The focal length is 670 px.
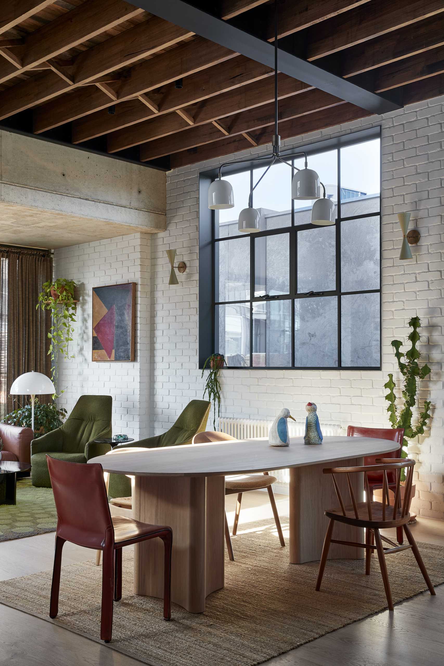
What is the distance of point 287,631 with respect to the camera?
3014mm

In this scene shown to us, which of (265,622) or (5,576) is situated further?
(5,576)

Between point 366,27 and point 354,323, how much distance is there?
8.24 ft

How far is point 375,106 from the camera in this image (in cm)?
539

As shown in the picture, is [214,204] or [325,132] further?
[325,132]

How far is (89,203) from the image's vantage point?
6.65 meters

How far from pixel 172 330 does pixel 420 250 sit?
2.97m

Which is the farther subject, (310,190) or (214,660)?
(310,190)

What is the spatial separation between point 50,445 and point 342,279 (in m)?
3.28

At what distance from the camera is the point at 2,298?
818 centimetres

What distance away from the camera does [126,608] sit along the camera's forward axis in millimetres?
3316

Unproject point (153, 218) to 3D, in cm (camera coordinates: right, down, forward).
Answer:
(-75, -125, 730)

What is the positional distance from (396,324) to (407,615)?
8.97 feet

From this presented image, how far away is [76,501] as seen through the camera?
10.0ft

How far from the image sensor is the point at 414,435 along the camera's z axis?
5164 millimetres

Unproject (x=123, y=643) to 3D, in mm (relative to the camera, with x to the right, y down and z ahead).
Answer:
(-425, 1343, 2895)

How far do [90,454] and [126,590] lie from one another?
2627 mm

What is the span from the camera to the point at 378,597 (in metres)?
3.46

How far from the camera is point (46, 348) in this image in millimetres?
8594

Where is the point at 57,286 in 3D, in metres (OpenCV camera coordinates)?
(-2.00, -0.56, 8.10)

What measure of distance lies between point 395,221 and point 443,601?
10.3 feet

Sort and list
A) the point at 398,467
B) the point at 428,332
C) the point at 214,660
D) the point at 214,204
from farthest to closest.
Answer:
the point at 428,332, the point at 214,204, the point at 398,467, the point at 214,660

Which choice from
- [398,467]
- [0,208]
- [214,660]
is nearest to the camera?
[214,660]
